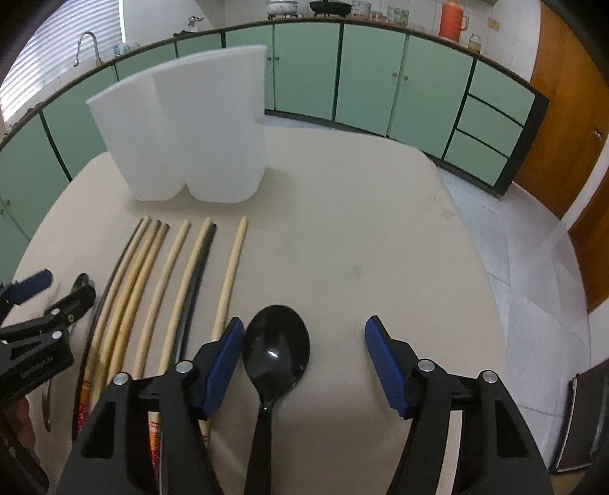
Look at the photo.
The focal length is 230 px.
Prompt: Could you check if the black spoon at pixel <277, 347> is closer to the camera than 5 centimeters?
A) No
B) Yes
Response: A

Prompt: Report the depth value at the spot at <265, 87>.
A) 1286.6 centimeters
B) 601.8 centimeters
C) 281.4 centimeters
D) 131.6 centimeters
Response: D

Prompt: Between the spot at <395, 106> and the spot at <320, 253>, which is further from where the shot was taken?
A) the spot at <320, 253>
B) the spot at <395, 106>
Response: B

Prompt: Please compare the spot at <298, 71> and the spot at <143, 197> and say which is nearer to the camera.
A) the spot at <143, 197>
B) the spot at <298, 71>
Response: A

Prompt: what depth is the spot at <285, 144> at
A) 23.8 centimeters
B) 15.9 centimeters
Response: A

